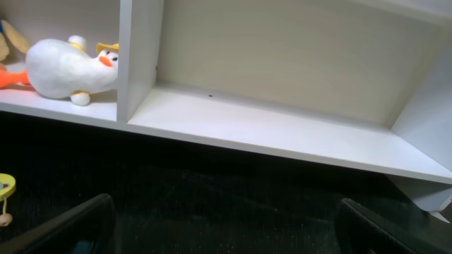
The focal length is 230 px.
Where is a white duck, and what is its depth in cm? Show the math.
Location: (65, 74)
Edge pixels: (53, 98), (65, 41)
Size in the image = √((65 − 53)² + (98 − 41)²) = 58 px
True size ≈ 7.5 cm
Depth = focal length × true size / size in the image = 230 × 7.5 / 58 = 29.7 cm
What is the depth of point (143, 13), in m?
0.280
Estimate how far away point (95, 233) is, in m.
0.083
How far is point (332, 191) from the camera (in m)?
0.415
